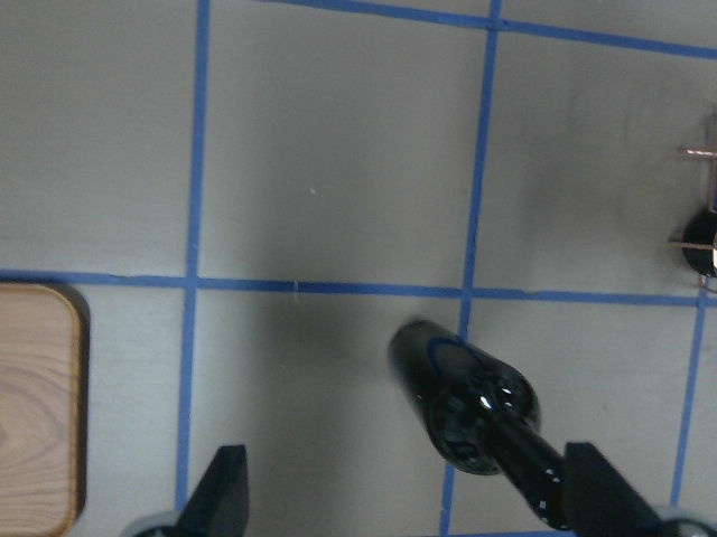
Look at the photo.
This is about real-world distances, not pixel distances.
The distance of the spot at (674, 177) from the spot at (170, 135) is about 45.9 cm.
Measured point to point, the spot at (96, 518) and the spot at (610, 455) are 47.7 cm apart.
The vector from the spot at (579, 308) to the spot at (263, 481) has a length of 33.1 cm.
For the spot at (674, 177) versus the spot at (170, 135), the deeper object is the spot at (674, 177).
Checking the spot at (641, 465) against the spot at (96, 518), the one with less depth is the spot at (96, 518).
